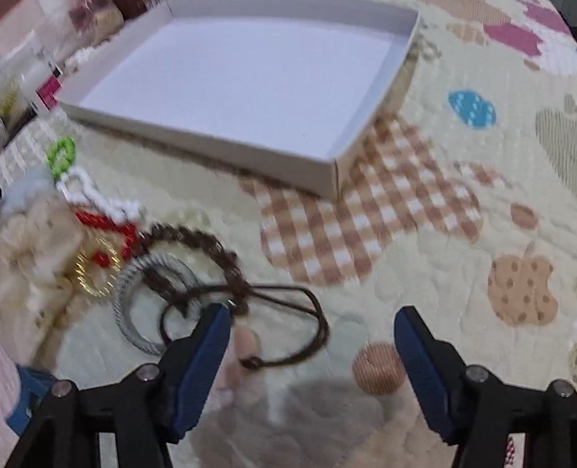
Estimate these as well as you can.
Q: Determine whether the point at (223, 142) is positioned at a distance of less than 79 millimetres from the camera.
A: no
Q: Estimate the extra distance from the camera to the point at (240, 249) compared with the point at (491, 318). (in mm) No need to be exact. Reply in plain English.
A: 41 millimetres.
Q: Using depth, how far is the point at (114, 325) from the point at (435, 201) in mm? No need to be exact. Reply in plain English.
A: My estimate is 206 millimetres.
